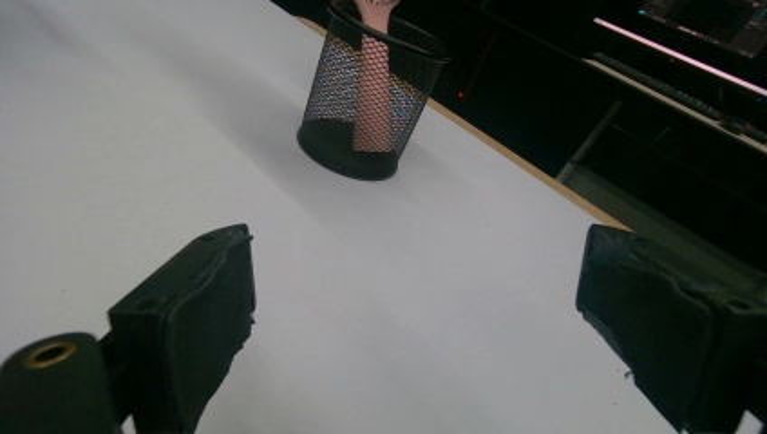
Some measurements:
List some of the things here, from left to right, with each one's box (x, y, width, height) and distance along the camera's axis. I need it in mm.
- black mesh pen holder: [298, 0, 151, 181], 251 mm
- pink back scratcher: [353, 0, 47, 152], 267 mm
- black keyboard: [593, 52, 131, 69], 1233 mm

